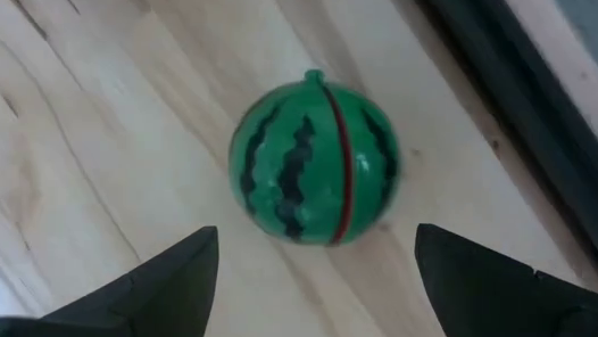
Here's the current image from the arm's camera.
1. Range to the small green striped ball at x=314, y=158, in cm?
12.1 cm.
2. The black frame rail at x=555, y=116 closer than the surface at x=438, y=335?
Yes.
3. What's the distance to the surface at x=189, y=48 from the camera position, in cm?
17.1 cm.
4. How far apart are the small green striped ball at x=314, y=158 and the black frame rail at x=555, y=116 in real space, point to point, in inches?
4.1 in.
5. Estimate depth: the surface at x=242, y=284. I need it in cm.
18.0 cm.
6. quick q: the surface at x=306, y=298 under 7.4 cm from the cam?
No.
